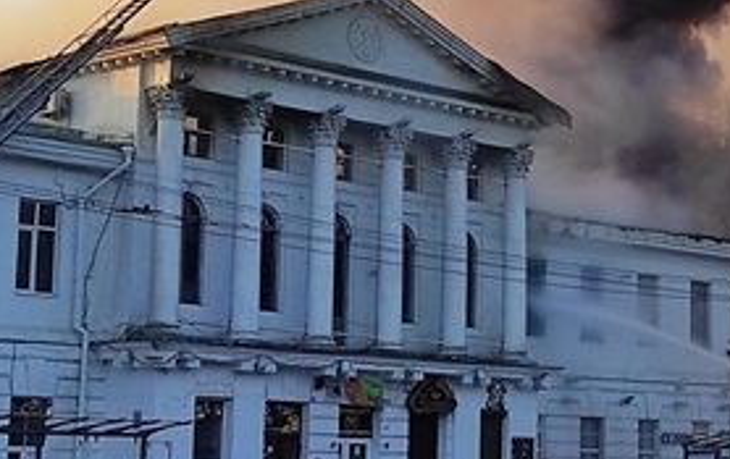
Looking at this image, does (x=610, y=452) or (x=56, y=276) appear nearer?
(x=56, y=276)

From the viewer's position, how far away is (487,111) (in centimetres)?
4203

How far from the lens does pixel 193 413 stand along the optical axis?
3606 cm

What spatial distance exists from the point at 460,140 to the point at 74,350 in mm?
12361

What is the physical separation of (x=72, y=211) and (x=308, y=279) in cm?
652

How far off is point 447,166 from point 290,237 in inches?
210

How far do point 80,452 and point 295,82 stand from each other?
1056 centimetres

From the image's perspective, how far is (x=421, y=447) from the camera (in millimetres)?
40946

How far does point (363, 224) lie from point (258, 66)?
18.5 ft

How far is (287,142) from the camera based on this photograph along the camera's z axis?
39.9 metres

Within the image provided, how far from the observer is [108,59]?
37830mm

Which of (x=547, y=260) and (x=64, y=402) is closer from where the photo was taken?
(x=64, y=402)

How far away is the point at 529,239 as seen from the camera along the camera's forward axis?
44.9m

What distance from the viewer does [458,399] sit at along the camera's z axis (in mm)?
40899

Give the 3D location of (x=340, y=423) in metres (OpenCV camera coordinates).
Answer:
(-0.63, 4.99, 38.99)

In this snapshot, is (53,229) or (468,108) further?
(468,108)

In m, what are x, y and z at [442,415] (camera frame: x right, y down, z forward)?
(2.08, 5.04, 40.78)

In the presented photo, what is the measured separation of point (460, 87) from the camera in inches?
1645

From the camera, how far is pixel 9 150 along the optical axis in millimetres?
34163

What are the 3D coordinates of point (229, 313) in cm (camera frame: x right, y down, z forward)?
(-328, 206, 3761)

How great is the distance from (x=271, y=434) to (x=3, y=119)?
36.2 ft
